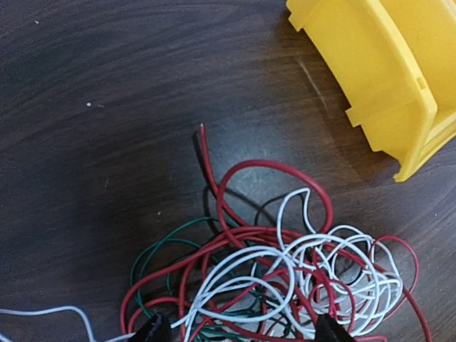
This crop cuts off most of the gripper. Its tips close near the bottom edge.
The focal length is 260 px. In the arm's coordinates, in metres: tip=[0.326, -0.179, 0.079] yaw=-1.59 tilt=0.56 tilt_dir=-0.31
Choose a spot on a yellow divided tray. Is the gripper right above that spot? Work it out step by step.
Yellow divided tray: at (403, 56)
Where the gripper would land: (224, 290)
Offset right in the image: about 0.087 m
Offset up in the image: about 0.129 m
Image right, in the arm's axes = (cos(yaw), sin(yaw)) = (cos(-1.59), sin(-1.59)) = (-0.019, -1.000)
Image up, in the arm's axes = (-sin(yaw), cos(yaw)) = (1.000, -0.019)
Move = offset right * image right + offset up * image up = 0.087 * (-0.019, -1.000) + 0.129 * (1.000, -0.019) = (0.127, -0.089) m
Target = tip + move = (0.326, -0.179) + (0.127, -0.089) = (0.453, -0.268) m
Length of the move = sqrt(0.127^2 + (-0.089)^2) = 0.155 m
Lined up (within 0.02 m)? 0.155 >= 0.02, so no
